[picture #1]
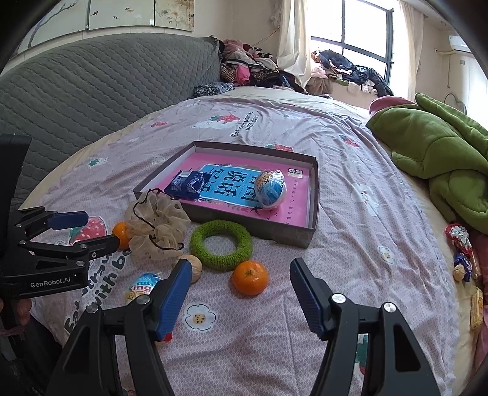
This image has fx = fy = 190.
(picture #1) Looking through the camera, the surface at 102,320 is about two inches away.
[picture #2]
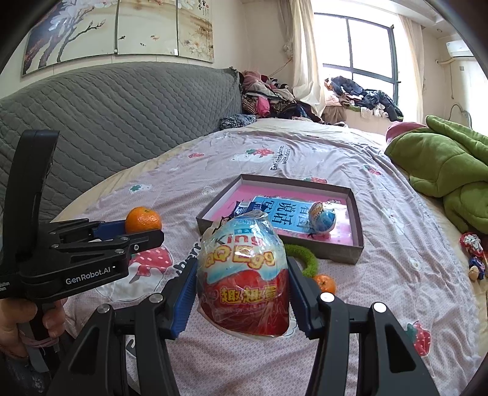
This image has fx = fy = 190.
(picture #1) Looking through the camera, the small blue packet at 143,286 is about six inches away.
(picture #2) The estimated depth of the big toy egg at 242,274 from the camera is three inches.
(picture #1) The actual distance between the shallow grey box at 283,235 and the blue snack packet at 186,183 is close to seven inches.
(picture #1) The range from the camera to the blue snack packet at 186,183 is twelve inches.
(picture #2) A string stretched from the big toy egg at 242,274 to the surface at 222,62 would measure ninety-three inches.
